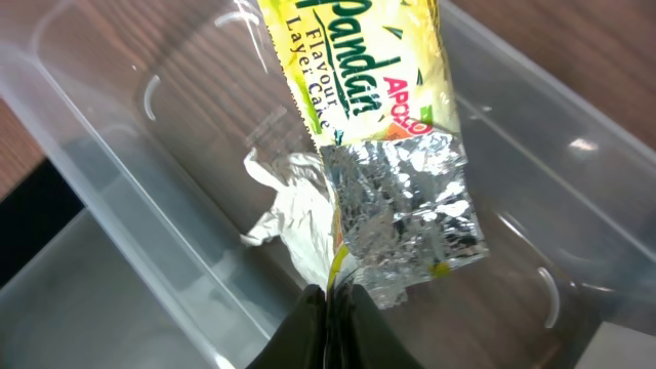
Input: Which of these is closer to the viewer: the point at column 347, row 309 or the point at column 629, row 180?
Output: the point at column 347, row 309
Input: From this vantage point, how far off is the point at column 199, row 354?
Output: 19.1 cm
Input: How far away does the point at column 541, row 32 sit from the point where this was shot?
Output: 21.5 cm
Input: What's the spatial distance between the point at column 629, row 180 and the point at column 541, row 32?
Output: 10.7 cm
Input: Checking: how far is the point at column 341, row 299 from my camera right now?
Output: 8.3 cm
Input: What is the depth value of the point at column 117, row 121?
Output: 22.4 cm
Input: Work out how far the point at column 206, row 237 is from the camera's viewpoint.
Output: 20.2 cm
